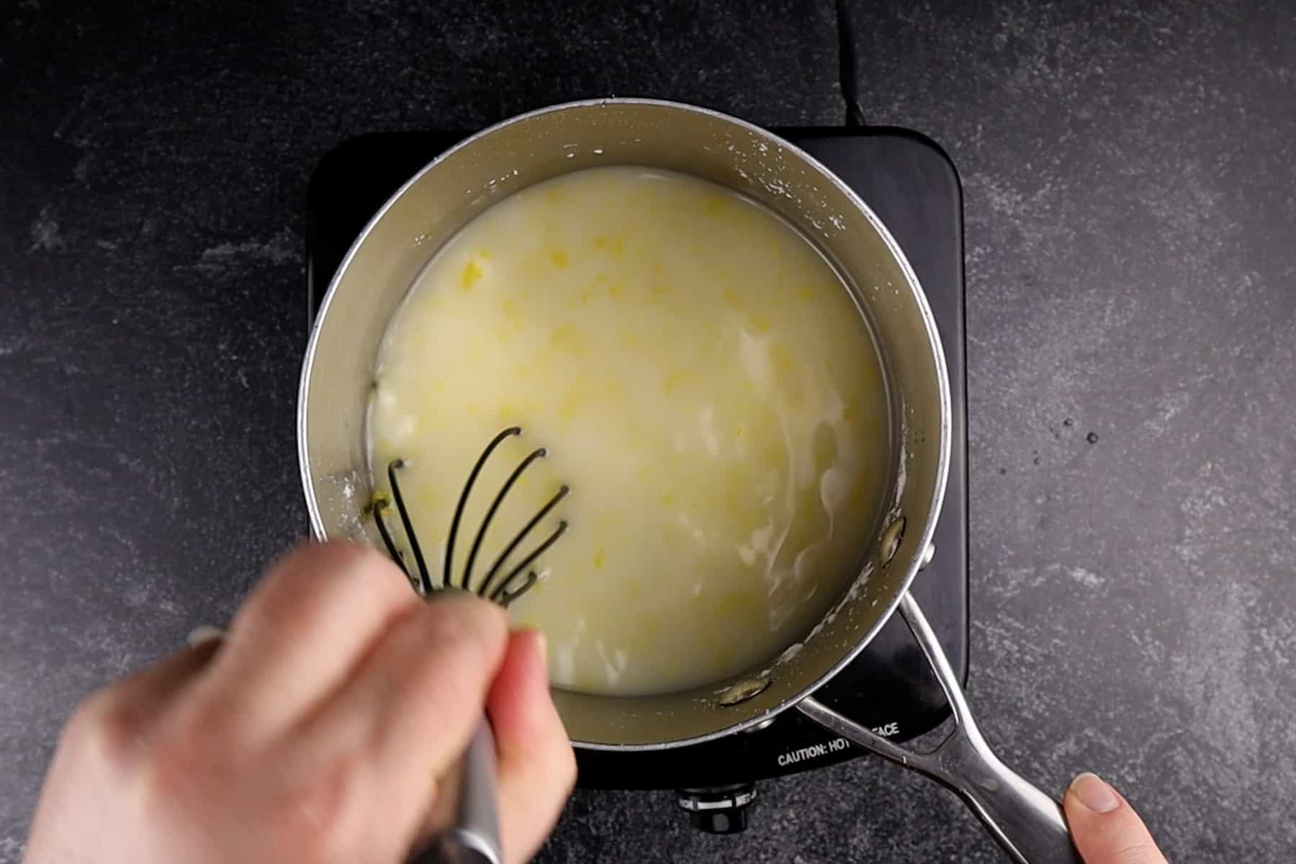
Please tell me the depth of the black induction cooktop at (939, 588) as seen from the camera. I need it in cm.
roughly 50 cm
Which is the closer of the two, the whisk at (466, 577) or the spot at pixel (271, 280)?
the whisk at (466, 577)
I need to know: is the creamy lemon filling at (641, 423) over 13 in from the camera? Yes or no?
yes
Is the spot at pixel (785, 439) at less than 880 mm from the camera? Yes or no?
yes
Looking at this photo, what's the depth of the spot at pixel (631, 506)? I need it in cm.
roughly 50 cm
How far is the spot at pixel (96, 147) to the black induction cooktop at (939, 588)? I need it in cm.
roughly 36 cm
